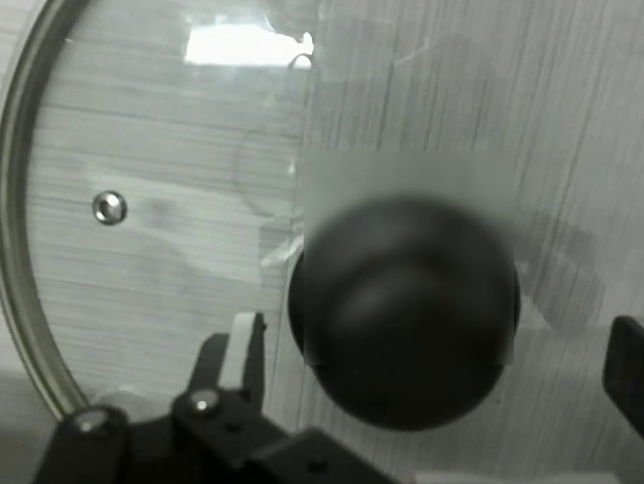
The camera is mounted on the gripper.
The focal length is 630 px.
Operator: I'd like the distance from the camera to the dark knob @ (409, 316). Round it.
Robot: The estimated depth of the dark knob @ (409, 316) from the camera is 15 centimetres.
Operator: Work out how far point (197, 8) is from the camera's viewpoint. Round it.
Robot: In this image, the depth of point (197, 8) is roughly 18 centimetres.
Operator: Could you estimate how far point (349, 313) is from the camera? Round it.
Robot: As far as I can tell, point (349, 313) is 16 centimetres from the camera.
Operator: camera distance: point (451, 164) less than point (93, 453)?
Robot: no
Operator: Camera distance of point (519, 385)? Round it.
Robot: Point (519, 385) appears at a camera distance of 21 centimetres.
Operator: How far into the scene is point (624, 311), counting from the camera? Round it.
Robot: From where the picture was taken, point (624, 311) is about 20 centimetres away.
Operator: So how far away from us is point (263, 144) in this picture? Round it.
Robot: The camera sees point (263, 144) at a depth of 19 centimetres.
